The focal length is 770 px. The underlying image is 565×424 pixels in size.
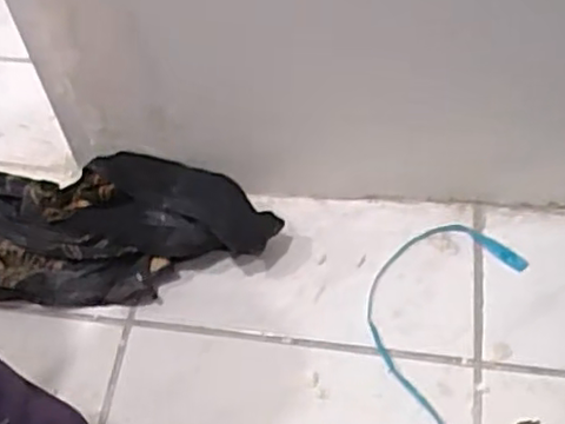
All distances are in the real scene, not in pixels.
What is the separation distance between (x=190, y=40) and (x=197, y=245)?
0.591ft

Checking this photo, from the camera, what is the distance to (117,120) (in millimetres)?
672

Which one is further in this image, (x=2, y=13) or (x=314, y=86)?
(x=2, y=13)

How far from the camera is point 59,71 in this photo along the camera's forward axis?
25.04 inches

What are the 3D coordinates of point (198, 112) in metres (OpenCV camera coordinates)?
(-0.073, -0.087, 0.671)

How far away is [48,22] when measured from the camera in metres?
0.593

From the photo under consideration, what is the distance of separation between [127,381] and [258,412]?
0.116 meters

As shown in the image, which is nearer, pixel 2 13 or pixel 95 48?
pixel 95 48

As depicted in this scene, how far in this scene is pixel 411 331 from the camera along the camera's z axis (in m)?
0.668

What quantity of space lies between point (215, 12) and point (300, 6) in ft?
0.206

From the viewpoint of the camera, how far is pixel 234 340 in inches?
26.51

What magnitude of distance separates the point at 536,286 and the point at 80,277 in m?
0.405

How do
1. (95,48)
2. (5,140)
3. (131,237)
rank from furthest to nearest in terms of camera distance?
1. (5,140)
2. (131,237)
3. (95,48)

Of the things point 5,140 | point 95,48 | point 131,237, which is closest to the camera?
point 95,48

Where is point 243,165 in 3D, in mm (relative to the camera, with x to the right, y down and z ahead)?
(-37, -44, 725)

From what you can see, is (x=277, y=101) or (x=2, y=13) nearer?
(x=277, y=101)

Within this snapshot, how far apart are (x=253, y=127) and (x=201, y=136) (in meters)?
0.048

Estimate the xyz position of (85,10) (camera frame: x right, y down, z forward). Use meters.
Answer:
(-0.150, -0.153, 0.581)

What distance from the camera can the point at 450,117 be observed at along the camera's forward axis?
0.684 m

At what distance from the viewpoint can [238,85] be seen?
0.642 metres

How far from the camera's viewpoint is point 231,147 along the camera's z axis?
707 mm

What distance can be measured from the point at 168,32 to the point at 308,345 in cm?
28.5

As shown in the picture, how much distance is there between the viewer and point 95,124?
2.216 feet
